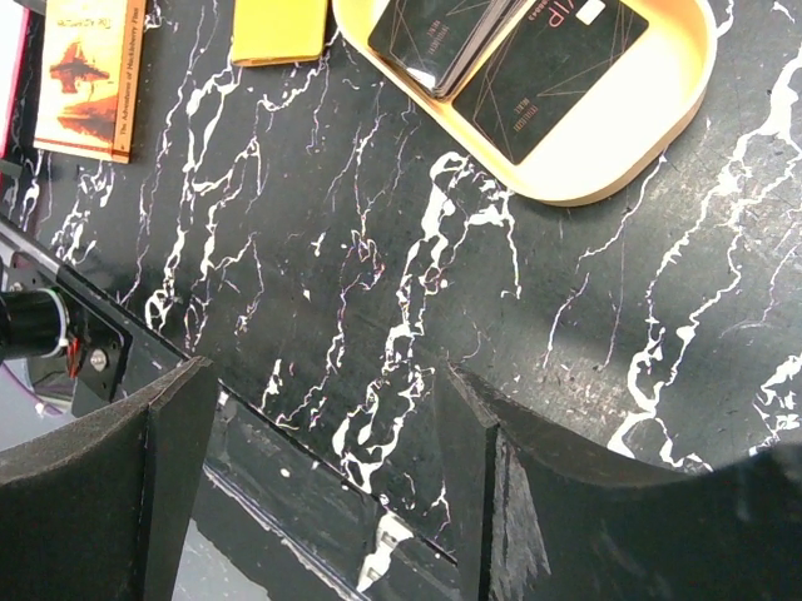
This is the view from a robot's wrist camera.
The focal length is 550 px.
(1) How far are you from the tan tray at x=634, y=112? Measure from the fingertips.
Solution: Around 0.21 m to the tan tray at x=634, y=112.
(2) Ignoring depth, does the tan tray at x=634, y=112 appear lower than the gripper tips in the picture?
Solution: No.
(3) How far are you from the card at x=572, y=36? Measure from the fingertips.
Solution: Around 0.22 m to the card at x=572, y=36.
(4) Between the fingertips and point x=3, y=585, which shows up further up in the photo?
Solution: In the photo, the fingertips appear further up.
